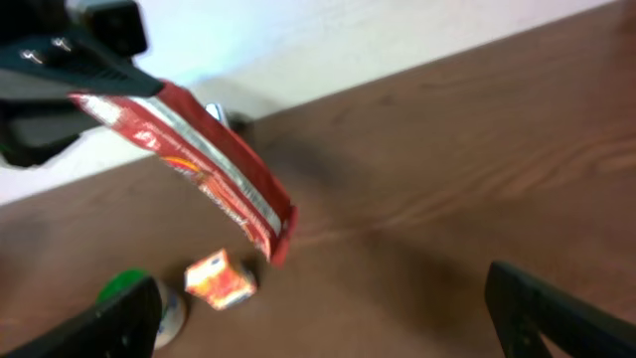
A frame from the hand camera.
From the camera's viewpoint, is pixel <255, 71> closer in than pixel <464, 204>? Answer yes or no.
No
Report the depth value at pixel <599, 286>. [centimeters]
29.0cm or so.
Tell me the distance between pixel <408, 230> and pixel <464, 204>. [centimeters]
It comes to 7.5cm.
